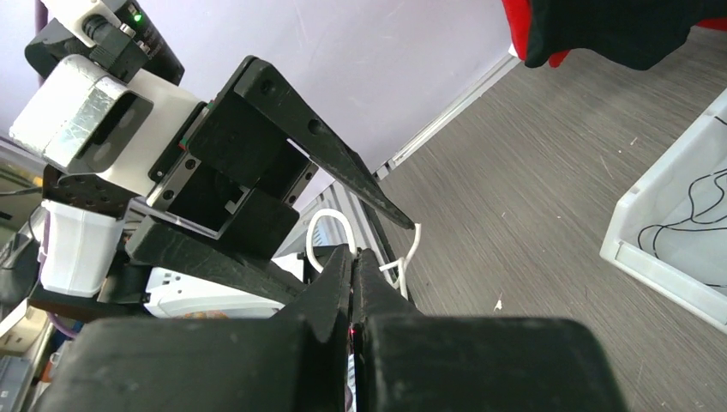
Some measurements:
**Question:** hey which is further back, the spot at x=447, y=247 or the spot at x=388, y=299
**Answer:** The spot at x=447, y=247 is farther.

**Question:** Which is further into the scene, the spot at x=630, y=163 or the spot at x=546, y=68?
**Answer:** The spot at x=546, y=68 sits farther back.

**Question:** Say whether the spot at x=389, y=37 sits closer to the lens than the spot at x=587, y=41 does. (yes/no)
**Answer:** No.

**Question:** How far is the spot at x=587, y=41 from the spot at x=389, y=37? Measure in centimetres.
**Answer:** My estimate is 31.6 centimeters.

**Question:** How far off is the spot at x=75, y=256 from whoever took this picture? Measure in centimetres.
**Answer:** The spot at x=75, y=256 sits about 36.5 centimeters away.

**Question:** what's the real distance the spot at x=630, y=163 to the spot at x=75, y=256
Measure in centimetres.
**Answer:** About 60.2 centimeters.

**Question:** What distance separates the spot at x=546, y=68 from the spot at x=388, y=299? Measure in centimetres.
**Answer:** Best guess: 59.4 centimeters.

